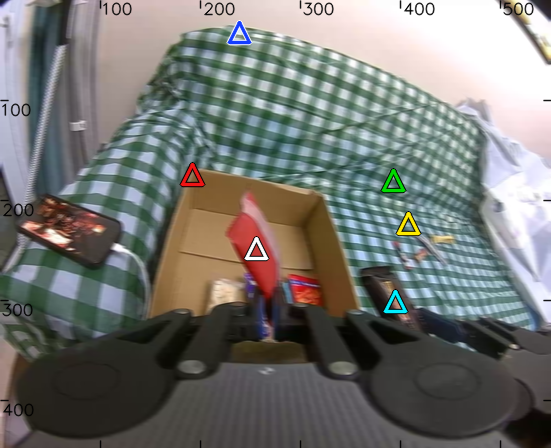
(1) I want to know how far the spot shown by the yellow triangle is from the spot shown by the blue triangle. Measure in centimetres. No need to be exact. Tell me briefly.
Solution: Around 81cm.
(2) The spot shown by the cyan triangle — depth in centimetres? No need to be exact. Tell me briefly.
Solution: I'd estimate 19cm.
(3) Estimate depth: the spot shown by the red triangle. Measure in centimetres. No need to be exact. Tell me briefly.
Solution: It's roughly 48cm from the lens.
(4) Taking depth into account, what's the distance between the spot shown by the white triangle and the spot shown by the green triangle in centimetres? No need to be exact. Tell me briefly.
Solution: I'd say 84cm.
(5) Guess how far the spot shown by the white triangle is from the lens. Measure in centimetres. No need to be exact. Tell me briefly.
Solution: The depth is 13cm.
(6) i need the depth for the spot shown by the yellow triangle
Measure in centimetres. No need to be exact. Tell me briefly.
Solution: Maybe 79cm.
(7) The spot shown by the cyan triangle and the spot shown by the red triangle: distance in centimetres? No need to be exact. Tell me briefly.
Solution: Close to 42cm.
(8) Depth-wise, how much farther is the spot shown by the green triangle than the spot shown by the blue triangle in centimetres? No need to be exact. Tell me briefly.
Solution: The spot shown by the green triangle is farther by 25cm.
